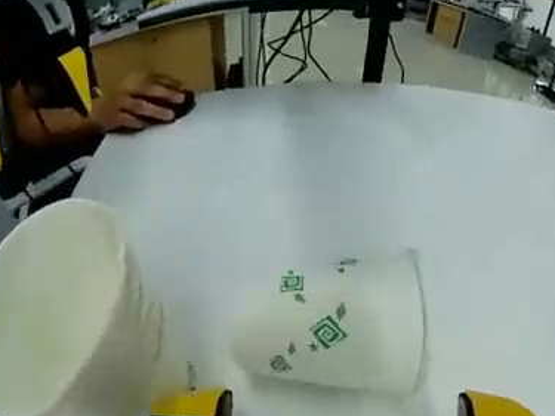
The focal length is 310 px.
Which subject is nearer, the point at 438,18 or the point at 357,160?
the point at 357,160

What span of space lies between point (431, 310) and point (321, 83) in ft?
1.198

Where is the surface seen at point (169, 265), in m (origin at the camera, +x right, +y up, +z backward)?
(-0.077, -0.038, -0.209)

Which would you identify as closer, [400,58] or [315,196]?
[315,196]

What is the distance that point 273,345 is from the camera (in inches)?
4.69

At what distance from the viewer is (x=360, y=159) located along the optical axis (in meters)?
0.290

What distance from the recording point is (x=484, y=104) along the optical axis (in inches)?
16.52

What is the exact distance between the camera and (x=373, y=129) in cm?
33.3

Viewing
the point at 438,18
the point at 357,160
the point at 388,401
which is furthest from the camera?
the point at 438,18

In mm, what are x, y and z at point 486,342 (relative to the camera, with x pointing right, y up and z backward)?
(128, -84, -150)

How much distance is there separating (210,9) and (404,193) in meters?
0.295

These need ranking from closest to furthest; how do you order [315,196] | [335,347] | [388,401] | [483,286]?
[335,347]
[388,401]
[483,286]
[315,196]

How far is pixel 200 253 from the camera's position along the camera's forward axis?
0.215 meters

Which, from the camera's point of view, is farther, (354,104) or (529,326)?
(354,104)

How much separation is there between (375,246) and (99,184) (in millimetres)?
272

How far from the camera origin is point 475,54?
3.367m

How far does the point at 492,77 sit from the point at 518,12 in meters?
1.712

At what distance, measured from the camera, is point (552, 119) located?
423 mm

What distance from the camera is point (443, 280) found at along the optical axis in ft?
0.611

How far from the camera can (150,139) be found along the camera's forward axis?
1.114 feet

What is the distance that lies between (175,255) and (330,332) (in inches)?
5.60

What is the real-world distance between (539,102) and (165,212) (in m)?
3.914

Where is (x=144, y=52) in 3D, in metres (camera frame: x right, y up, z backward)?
(-0.770, 0.857, -1.463)
